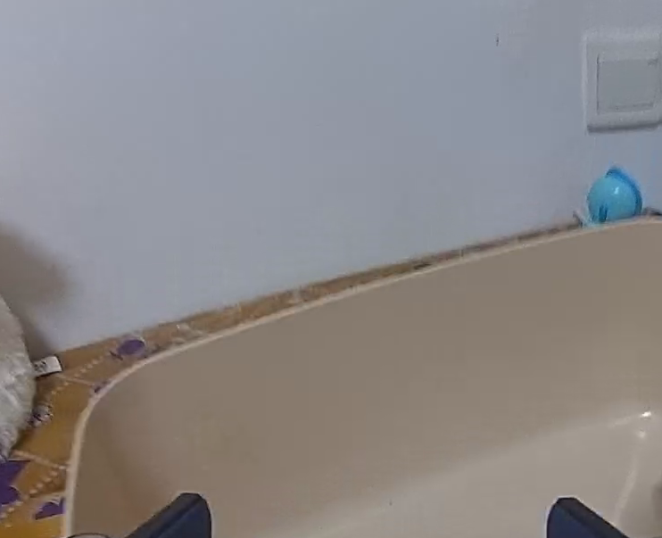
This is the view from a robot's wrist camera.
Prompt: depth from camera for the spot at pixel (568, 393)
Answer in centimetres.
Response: 32.0 cm

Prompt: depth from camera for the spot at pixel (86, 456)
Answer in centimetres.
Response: 20.5 cm

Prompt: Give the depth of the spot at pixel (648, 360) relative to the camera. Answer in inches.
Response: 12.5 in

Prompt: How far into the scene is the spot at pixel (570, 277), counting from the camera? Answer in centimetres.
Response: 29.9 cm

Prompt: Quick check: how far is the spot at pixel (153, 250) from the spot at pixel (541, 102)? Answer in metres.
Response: 0.345 m

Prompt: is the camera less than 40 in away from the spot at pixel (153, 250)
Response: yes

